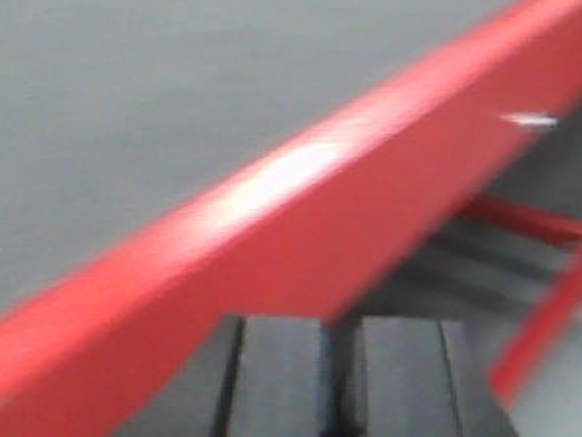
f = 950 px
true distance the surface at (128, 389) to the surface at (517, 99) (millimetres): 377
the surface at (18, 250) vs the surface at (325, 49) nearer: surface at (18, 250)
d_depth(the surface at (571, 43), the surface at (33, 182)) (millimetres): 276
